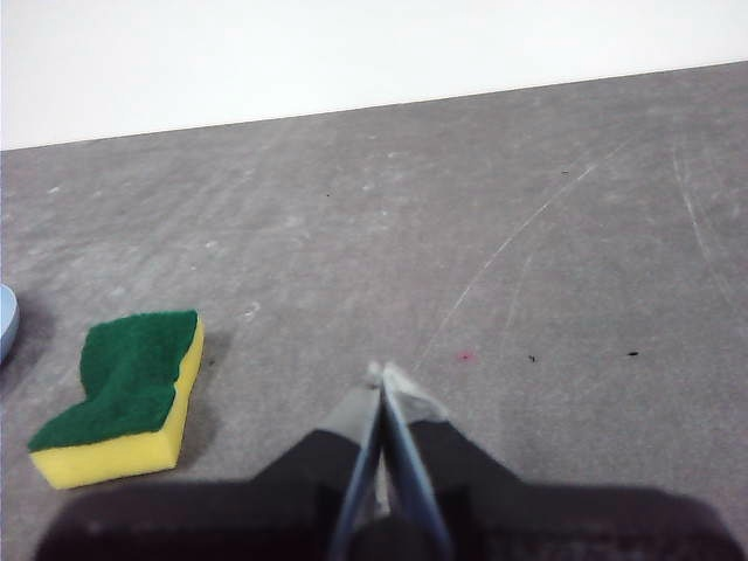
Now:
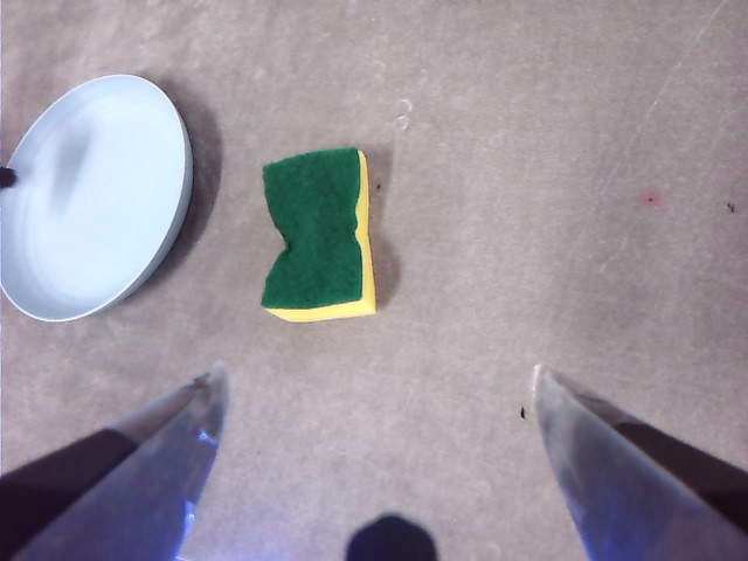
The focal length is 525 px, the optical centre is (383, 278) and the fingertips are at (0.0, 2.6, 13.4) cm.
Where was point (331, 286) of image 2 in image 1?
[127, 415]
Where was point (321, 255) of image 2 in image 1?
[127, 390]
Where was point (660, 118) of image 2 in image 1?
[466, 308]
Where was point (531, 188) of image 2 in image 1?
[361, 355]
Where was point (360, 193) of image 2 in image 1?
[190, 350]
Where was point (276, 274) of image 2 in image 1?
[61, 417]
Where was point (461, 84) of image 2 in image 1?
[304, 293]
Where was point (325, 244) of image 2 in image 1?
[135, 381]
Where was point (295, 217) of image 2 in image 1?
[107, 365]
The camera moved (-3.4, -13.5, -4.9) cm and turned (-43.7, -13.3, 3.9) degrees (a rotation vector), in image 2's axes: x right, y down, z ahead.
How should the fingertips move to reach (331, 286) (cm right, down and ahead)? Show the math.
Same point in image 1: (127, 415)
Lens distortion: small
With the camera's turn undone = (127, 415) rotated by (43.7, 13.3, -3.9) degrees = (249, 5)
Parallax in y = 5 − 286 = -281 px
Pixels from centre = 5 − 278 = -273 px
Depth = (focal length × move down − pixels from centre × move ahead) / parallax = (525 × (-13.5) − (-273) × (-4.9)) / (-281) = (-7087.5 − 1337.7) / (-281) = -8425.2 / (-281) = 30.0 cm
Right of the camera = (x − centre x) × depth / focal length = (331 − 383) × 30.0 / 525 = -3.0 cm
Down from the camera = (y − centre y) × depth / focal length = (286 − 278) × 30.0 / 525 = 0.5 cm
Offset = (right, down, depth) − fingertips = (-3.0, 0.5, 30.0) − (0.0, 2.6, 13.4) = (-3.0, -2.1, 16.6) cm
Between the fingers? no
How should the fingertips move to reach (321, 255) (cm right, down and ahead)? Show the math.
Same point in image 1: (127, 390)
Lens distortion: small
With the camera's turn undone = (127, 390) rotated by (43.7, 13.3, -3.9) degrees = (241, -23)
Parallax in y = -23 − 255 = -278 px
Pixels from centre = -23 − 278 = -301 px
Depth = (focal length × move down − pixels from centre × move ahead) / parallax = (525 × (-13.5) − (-301) × (-4.9)) / (-278) = (-7087.5 − 1474.9) / (-278) = -8562.4 / (-278) = 30.8 cm
Right of the camera = (x − centre x) × depth / focal length = (321 − 383) × 30.8 / 525 = -3.6 cm
Down from the camera = (y − centre y) × depth / focal length = (255 − 278) × 30.8 / 525 = -1.3 cm
Offset = (right, down, depth) − fingertips = (-3.6, -1.3, 30.8) − (0.0, 2.6, 13.4) = (-3.6, -3.9, 17.4) cm
Between the fingers? no
